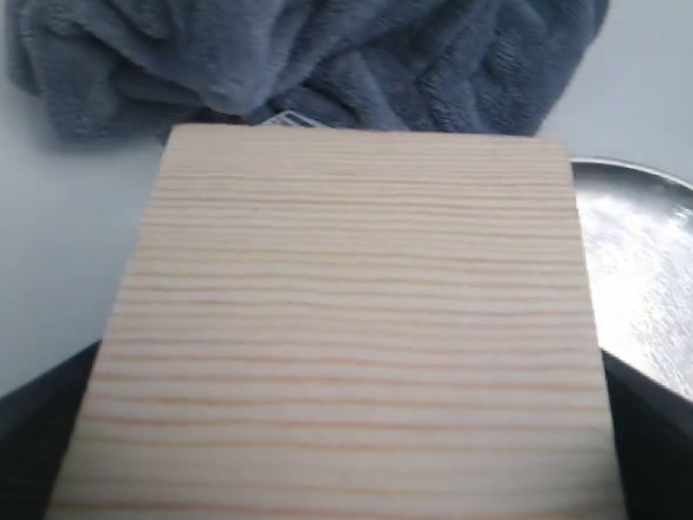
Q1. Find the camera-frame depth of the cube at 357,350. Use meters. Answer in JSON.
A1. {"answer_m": 0.079}

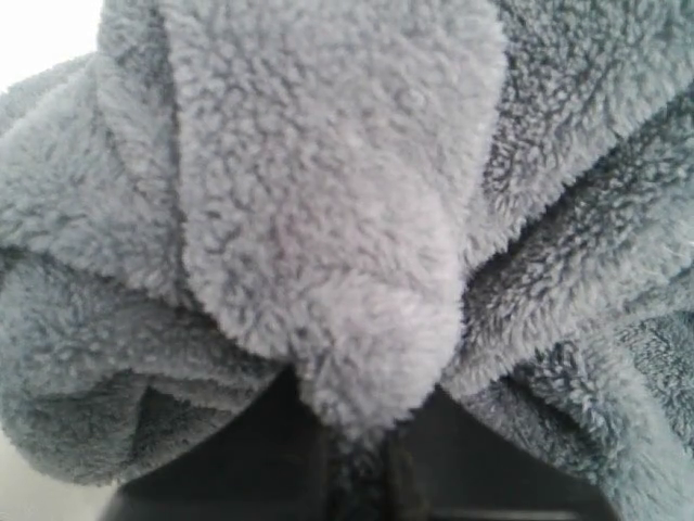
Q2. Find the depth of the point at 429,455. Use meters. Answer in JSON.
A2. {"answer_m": 0.065}

